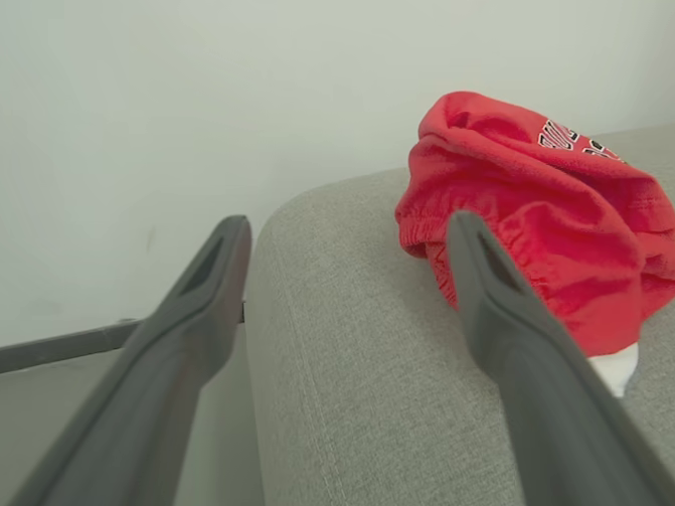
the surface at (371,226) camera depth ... 403 millimetres
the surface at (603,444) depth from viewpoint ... 63 millimetres
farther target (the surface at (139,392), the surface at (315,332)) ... the surface at (315,332)
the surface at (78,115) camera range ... 637 millimetres
